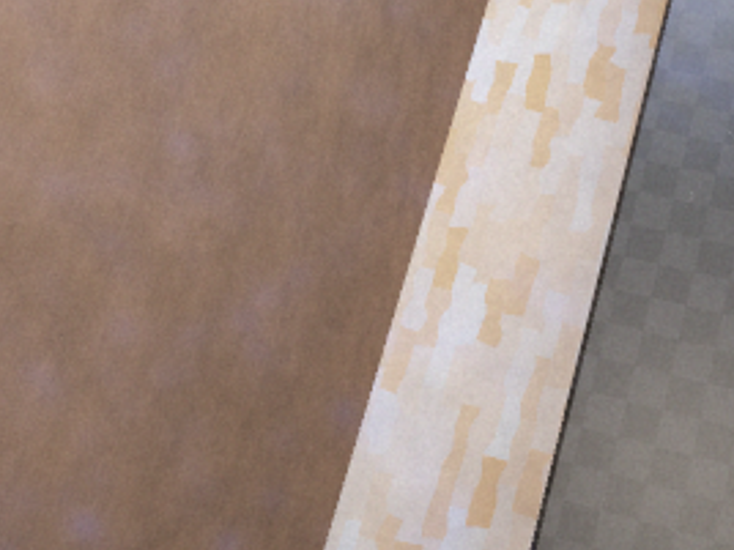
Query: What depth does the camera see the spot at pixel [677, 23] at? (Unit: mm)
Result: 267
Query: how far is it the spot at pixel [716, 261] to the spot at pixel [357, 168]
(Unit: mm)
Result: 620
Query: In this photo, does the spot at pixel [357, 168] lie less than 1000 mm from the point the shot was taken from?
Result: Yes
Query: Please report the distance between the lens and the spot at pixel [403, 296]. (Unit: mm)
Result: 1100
Query: How much deeper does the spot at pixel [267, 275] sit in the image than the spot at pixel [672, 135]? (Unit: mm)
Result: 427
Query: Quick one: the spot at pixel [20, 357] or the spot at pixel [716, 261], which is farther out from the camera?
Result: spot at pixel [20, 357]
